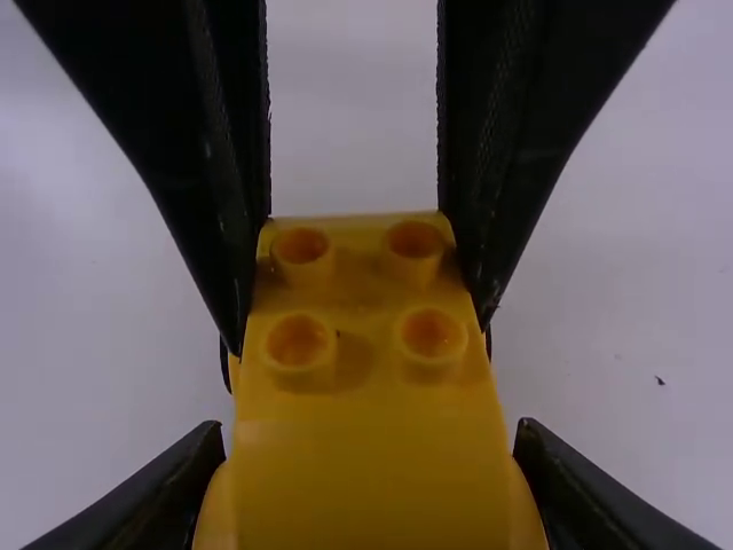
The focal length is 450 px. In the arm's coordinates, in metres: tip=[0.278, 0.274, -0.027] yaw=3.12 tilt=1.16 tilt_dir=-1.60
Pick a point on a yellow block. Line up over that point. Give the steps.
Yellow block: at (361, 344)
Spot straight below the gripper: (371, 445)
Offset right in the picture ≈ -0.003 m
Offset up in the picture ≈ -0.002 m
Picture right, in the arm's axes = (cos(yaw), sin(yaw)) = (cos(3.12), sin(3.12)) = (-1.000, 0.022)
Picture up, in the arm's axes = (-sin(yaw), cos(yaw)) = (-0.022, -1.000)
Move = offset right * picture right + offset up * picture up = -0.003 * (-1.000, 0.022) + (-0.002) * (-0.022, -1.000) = (0.003, 0.002) m
New position = tip + move = (0.278, 0.274) + (0.003, 0.002) = (0.281, 0.276) m
Distance to move = sqrt(0.003^2 + 0.002^2) = 0.004 m
Lined up before moving (within 0.02 m)? 0.004 < 0.02, so yes
